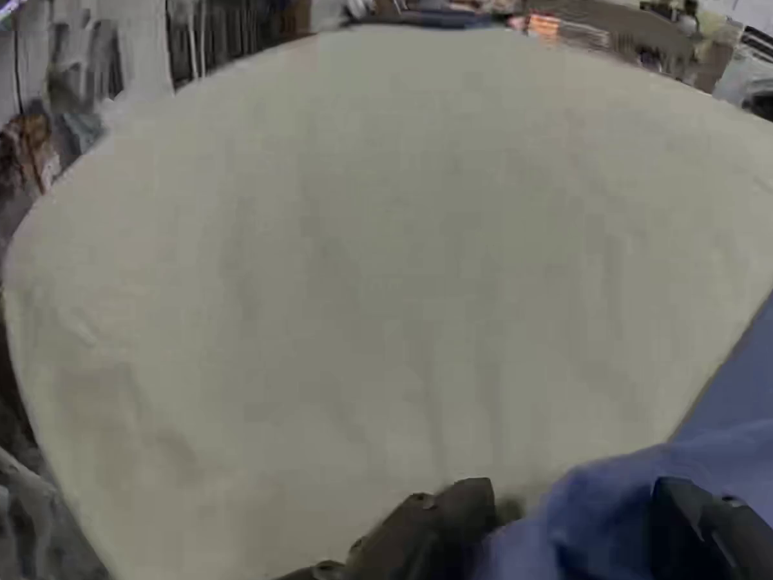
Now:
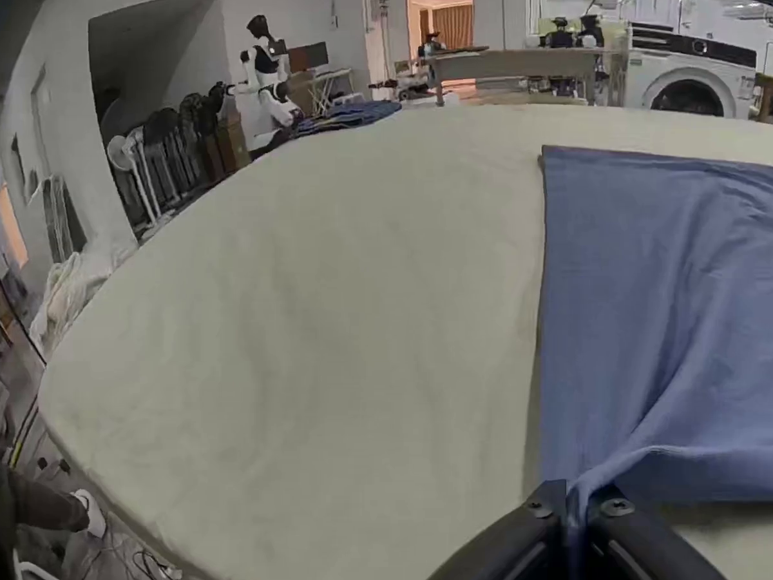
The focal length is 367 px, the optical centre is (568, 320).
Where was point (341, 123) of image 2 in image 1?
[417, 23]
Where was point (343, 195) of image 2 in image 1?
[405, 91]
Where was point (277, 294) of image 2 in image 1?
[285, 195]
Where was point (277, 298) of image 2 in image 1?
[284, 200]
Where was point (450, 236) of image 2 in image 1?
[543, 182]
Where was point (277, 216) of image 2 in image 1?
[317, 95]
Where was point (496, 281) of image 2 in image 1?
[606, 271]
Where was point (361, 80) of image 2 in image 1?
out of view
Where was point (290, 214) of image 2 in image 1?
[334, 97]
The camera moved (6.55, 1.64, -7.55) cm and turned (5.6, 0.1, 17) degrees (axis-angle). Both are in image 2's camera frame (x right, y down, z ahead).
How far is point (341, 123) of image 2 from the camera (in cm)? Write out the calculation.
Match in image 1: (417, 23)
Lens distortion: too large to triangulate
Depth ≈ 72.7 cm
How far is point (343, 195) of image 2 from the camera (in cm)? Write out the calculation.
Match in image 1: (405, 91)
Lens distortion: too large to triangulate
Depth ≈ 39.3 cm
